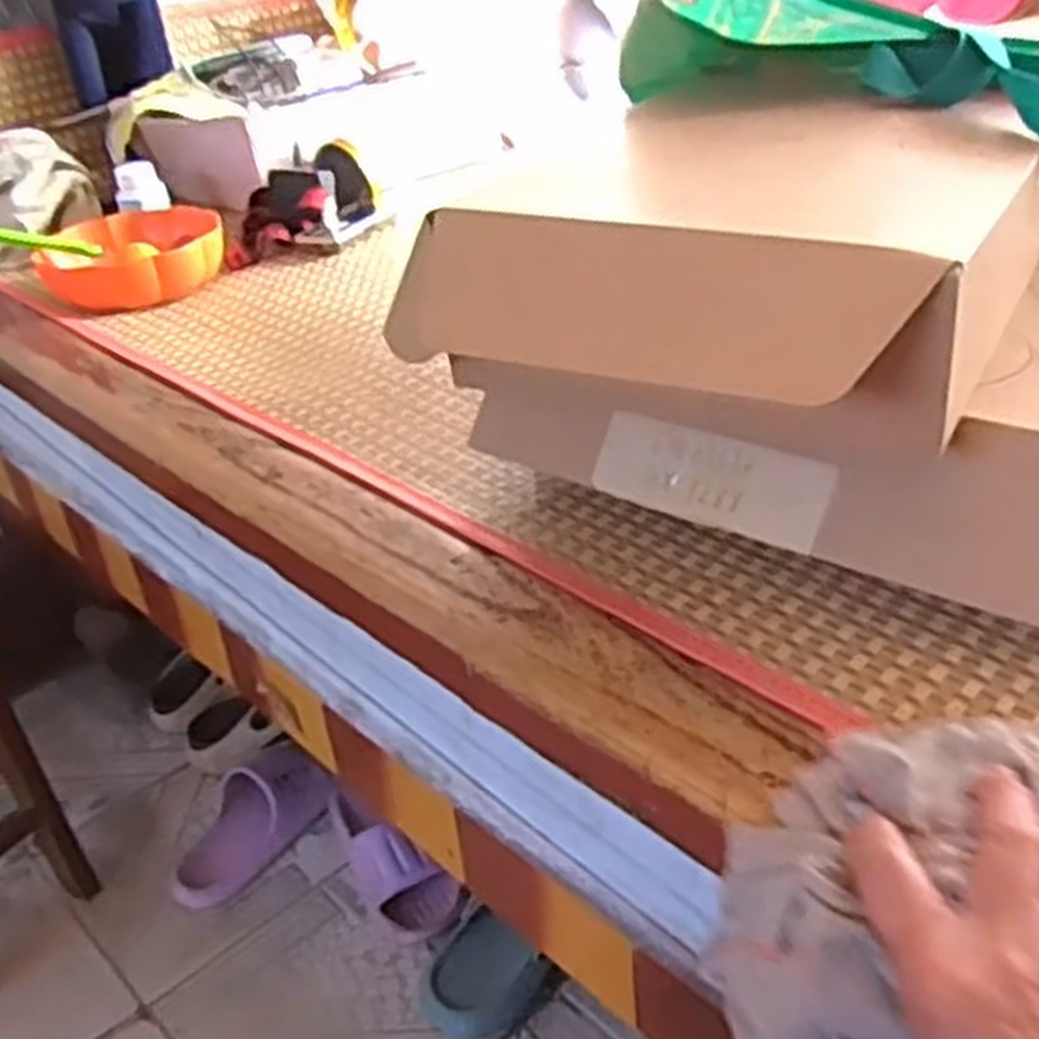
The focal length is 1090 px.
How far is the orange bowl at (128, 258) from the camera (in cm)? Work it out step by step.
Edge pixels: (33, 272), (225, 245)
Real size ≈ 19.4 cm
Size in pixels = √((225 - 33)² + (272 - 245)²) = 194 px
Depth = focal length · real size / size in pixels = 1090 · 19.4 / 194 = 109.0 cm
